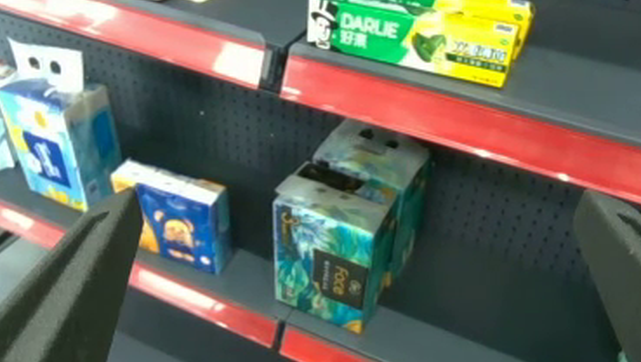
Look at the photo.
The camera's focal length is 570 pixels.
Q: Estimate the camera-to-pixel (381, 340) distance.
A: 750mm
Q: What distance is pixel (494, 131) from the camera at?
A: 472mm
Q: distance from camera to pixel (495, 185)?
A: 845mm
